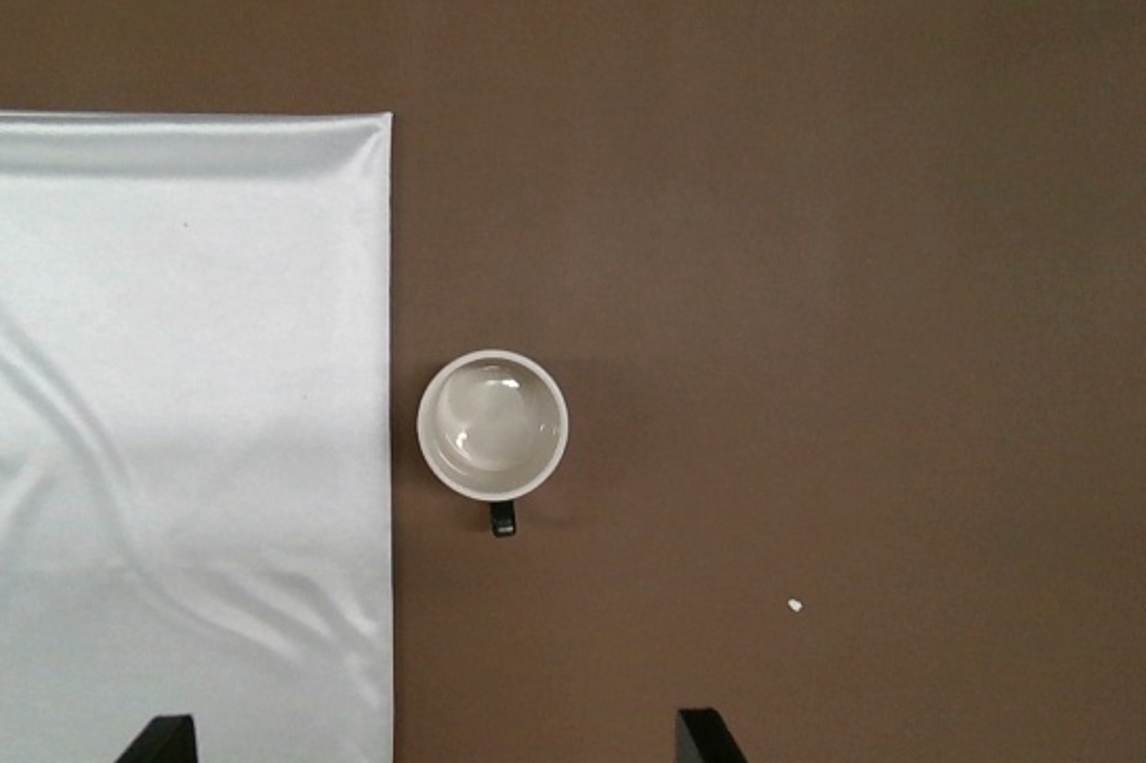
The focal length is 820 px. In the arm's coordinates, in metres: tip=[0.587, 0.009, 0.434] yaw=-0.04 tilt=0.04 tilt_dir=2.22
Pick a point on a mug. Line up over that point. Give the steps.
Mug: pixel (493, 427)
Spot straight below the gripper: (488, 459)
Error right in the picture ≈ 0.004 m
Error up in the picture ≈ 0.023 m
Picture right, in the arm's axes = (cos(yaw), sin(yaw)) = (cos(-0.04), sin(-0.04)) = (0.999, -0.040)
Picture up, in the arm's axes = (-sin(yaw), cos(yaw)) = (0.040, 0.999)
Move = error right * picture right + error up * picture up = 0.004 * (0.999, -0.040) + 0.023 * (0.040, 0.999) = (0.005, 0.023) m
Goal = tip + move = (0.587, 0.009) + (0.005, 0.023) = (0.592, 0.032) m
Length of the move = sqrt(0.005^2 + 0.023^2) = 0.024 m
Lined up before the move (within 0.02 m)? 0.024 >= 0.02, so no
